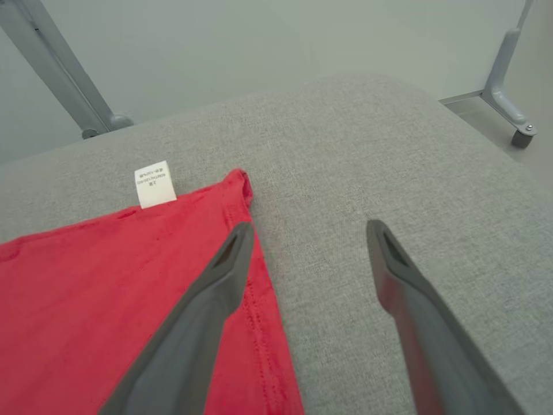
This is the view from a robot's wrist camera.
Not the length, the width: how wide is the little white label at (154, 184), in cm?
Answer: Just about 2.7 centimeters.
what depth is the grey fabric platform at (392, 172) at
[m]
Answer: That's 0.234 meters.
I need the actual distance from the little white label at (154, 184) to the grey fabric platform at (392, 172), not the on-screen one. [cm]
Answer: roughly 18.9 centimeters
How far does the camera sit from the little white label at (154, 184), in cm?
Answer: 21.5 centimeters or so.
